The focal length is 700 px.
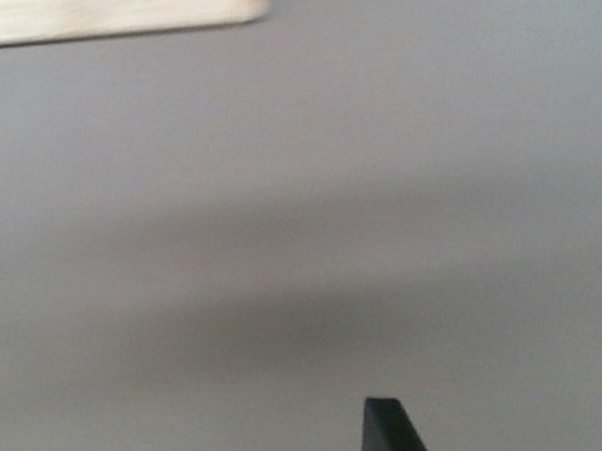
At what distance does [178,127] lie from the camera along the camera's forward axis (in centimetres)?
38.6

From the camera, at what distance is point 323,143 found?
40.8 centimetres

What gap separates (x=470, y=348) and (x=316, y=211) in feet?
0.43

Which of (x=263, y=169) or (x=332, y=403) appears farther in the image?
(x=332, y=403)

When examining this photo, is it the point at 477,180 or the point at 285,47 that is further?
the point at 477,180

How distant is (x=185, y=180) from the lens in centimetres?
39.2

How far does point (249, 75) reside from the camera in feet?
1.28

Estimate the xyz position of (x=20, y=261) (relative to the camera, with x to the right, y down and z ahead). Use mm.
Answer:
(-156, 21, 378)

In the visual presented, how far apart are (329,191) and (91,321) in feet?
0.51

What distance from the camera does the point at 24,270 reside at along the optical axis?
37.9 cm

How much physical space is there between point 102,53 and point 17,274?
5.19 inches

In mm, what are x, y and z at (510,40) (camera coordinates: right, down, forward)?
(123, -110, 424)

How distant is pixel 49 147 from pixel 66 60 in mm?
49

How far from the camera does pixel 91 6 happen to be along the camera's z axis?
1.175 feet

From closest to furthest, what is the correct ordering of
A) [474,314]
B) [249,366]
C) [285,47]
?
[285,47] < [249,366] < [474,314]

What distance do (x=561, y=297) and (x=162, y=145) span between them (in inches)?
10.31

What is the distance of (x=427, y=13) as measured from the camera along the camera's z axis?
1.343 feet

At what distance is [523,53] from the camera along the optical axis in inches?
16.81

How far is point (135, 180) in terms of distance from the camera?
0.39 m

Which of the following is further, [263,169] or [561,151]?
[561,151]

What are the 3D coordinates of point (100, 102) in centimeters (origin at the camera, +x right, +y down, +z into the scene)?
(-11.0, -6.8, 37.3)

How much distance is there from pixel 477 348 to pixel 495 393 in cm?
3.2

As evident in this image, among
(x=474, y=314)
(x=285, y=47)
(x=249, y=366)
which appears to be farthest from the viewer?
(x=474, y=314)
